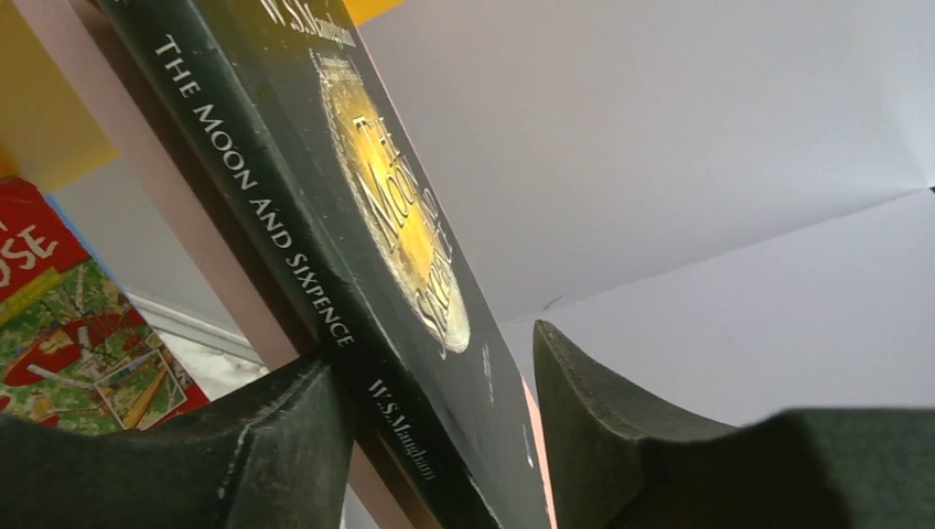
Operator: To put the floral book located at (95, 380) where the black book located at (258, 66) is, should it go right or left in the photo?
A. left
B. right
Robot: B.
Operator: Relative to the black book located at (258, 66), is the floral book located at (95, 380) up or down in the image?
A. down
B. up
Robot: A.
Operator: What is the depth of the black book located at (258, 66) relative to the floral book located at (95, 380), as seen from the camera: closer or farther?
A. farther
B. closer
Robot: B.
